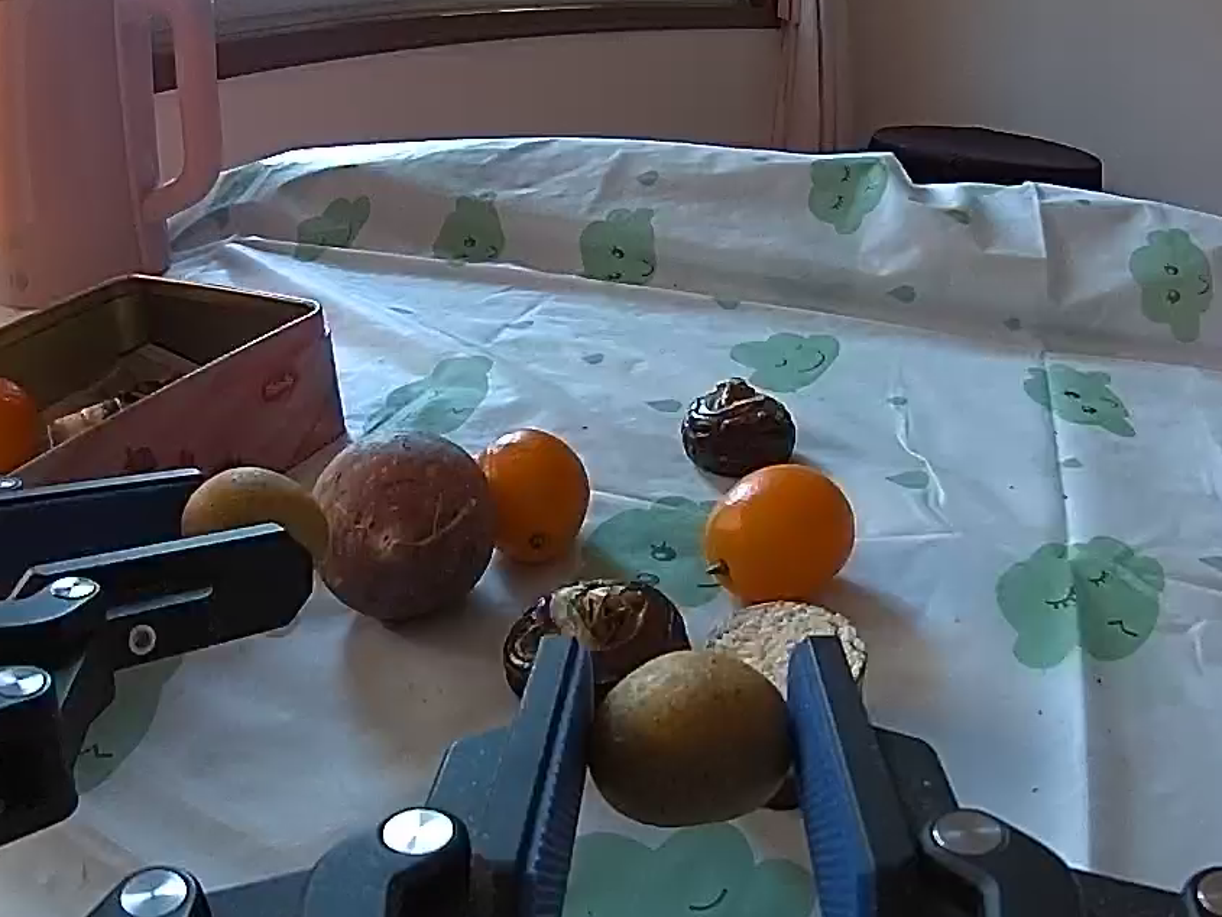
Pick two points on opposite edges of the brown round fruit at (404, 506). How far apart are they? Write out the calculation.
Real size ~ 4.4 cm
Edges: (398, 436), (415, 616)
Apparent size = sqrt((415 - 398)**2 + (616 - 436)**2) = 181 px
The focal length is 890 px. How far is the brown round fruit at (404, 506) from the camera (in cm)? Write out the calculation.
Depth = focal length * real size / apparent size = 890 * 4.4 / 181 = 21.6 cm
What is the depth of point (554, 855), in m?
0.084
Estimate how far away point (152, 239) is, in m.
0.498
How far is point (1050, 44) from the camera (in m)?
2.156
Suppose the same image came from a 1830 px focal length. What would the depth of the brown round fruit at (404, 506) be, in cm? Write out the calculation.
Depth = focal length * real size / apparent size = 1830 * 4.4 / 181 = 44.5 cm
